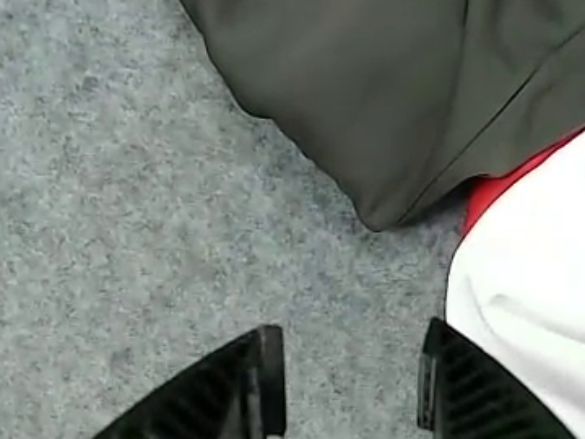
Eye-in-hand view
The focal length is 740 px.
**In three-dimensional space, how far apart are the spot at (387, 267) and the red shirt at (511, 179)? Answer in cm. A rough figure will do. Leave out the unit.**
5

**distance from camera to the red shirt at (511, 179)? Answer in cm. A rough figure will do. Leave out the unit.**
23

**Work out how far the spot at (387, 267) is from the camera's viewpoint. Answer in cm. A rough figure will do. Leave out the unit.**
25

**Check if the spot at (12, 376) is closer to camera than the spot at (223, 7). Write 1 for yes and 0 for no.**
0

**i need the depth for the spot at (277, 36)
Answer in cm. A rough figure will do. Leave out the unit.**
23

